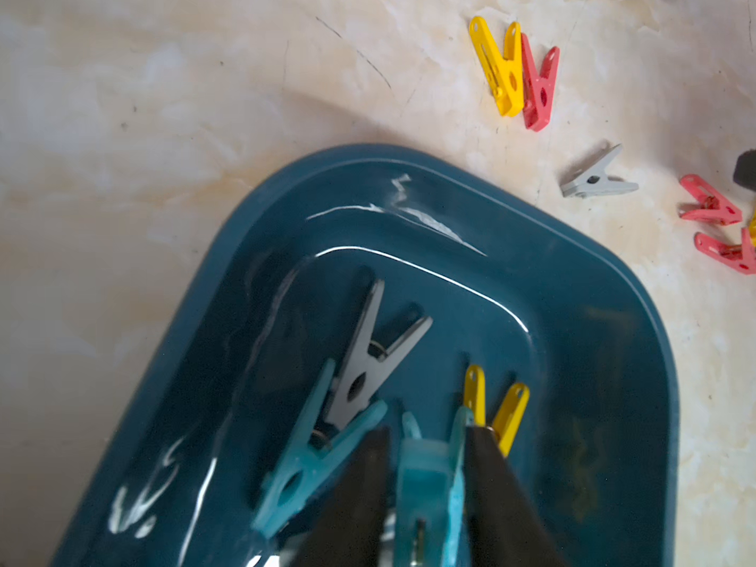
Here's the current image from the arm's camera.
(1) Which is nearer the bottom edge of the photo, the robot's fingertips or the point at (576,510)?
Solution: The point at (576,510)
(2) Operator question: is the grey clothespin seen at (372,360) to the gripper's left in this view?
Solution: Yes
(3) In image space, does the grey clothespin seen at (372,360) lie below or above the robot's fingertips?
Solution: Above
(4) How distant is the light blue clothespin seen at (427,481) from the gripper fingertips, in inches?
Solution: 0.6
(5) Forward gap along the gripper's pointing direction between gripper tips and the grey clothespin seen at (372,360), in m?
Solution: 0.047
